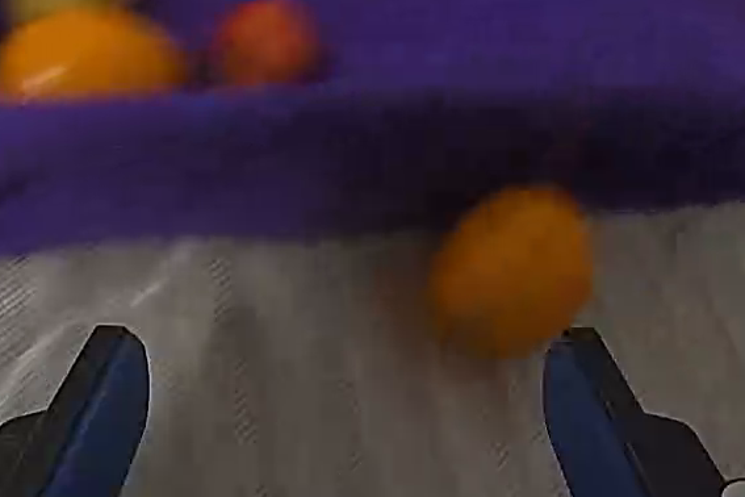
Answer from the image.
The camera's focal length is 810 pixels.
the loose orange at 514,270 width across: 3.3cm
